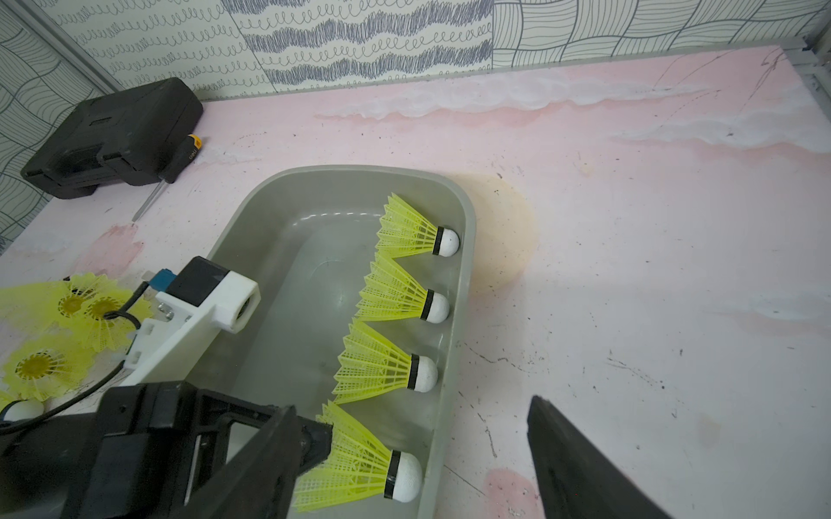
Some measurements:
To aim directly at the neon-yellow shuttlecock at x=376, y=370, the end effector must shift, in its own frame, down.
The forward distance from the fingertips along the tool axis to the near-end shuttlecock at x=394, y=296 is 144 millimetres.
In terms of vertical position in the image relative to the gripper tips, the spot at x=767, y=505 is further down.
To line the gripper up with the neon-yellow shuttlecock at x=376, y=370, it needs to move 28 millimetres left.
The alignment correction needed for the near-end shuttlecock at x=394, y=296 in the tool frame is 17 millimetres left and 53 millimetres down.
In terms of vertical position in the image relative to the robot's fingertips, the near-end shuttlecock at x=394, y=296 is further up.
